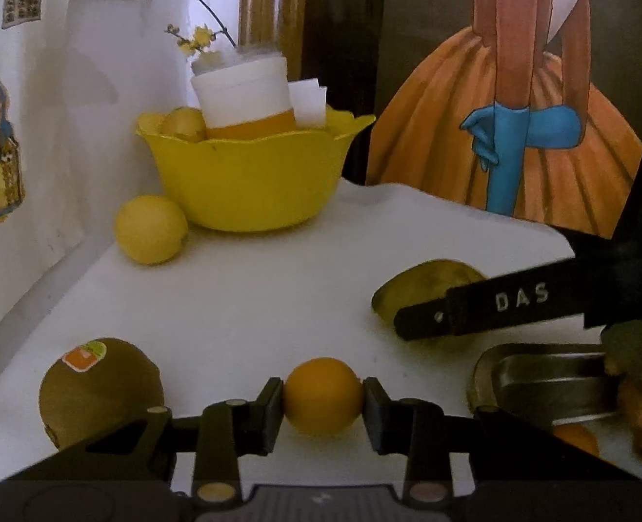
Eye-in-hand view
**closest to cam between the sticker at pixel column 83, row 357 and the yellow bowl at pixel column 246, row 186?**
The sticker.

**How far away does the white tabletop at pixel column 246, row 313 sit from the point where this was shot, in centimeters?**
23.4cm.

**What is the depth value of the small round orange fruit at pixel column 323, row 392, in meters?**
0.125m.

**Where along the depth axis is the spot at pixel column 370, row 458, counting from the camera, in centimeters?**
15.1cm.

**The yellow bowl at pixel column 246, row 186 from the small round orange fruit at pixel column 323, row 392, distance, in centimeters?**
18.5cm.

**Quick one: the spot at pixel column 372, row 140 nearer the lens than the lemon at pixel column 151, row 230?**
No.

